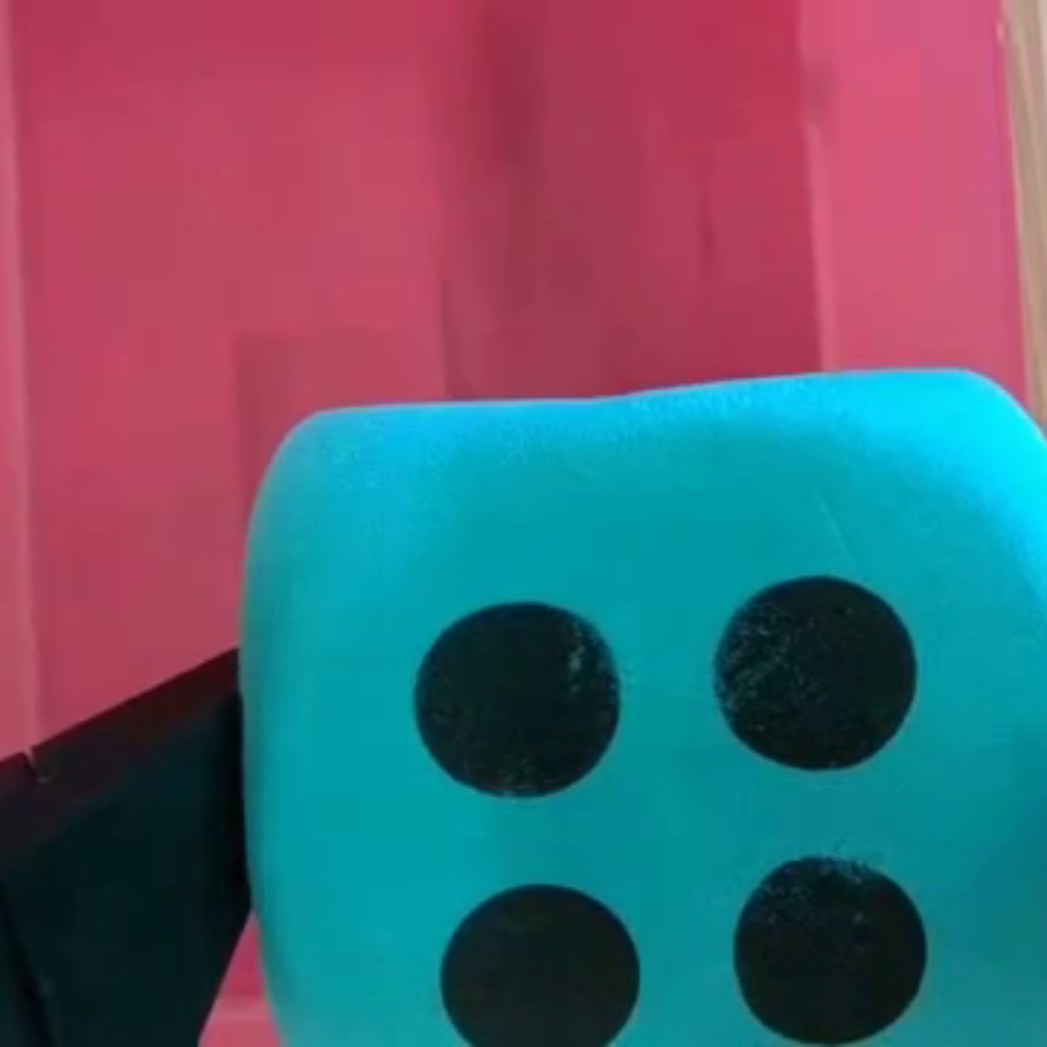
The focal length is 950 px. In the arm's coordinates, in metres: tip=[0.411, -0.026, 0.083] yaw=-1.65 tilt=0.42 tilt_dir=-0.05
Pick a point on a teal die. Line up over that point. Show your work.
Teal die: pixel (682, 722)
Going straight down, the gripper lands at: (680, 680)
Offset right in the image ~ -0.002 m
Offset up in the image ~ 0.001 m
Image right, in the arm's axes = (cos(yaw), sin(yaw)) = (cos(-1.65), sin(-1.65)) = (-0.079, -0.997)
Image up, in the arm's axes = (-sin(yaw), cos(yaw)) = (0.997, -0.079)
Move = offset right * image right + offset up * image up = -0.002 * (-0.079, -0.997) + 0.001 * (0.997, -0.079) = (0.001, 0.002) m
Target = tip + move = (0.411, -0.026) + (0.001, 0.002) = (0.412, -0.024) m
Distance to move = sqrt(0.001**2 + 0.002**2) = 0.002 m
Lined up to begin with (within 0.02 m)? 0.002 < 0.02, so yes
